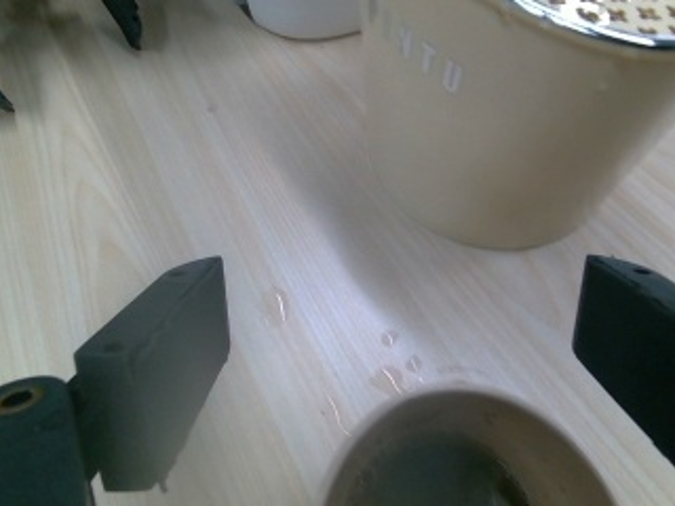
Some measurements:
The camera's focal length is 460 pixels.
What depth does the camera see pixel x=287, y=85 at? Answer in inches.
11.1 inches
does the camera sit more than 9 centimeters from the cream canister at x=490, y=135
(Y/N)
Y
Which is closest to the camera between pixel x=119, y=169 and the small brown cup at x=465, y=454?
the small brown cup at x=465, y=454
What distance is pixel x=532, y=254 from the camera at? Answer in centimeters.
22.5 centimeters
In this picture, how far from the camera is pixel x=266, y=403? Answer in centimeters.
19.4 centimeters
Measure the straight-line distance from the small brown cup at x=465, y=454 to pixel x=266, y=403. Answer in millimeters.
86 millimeters
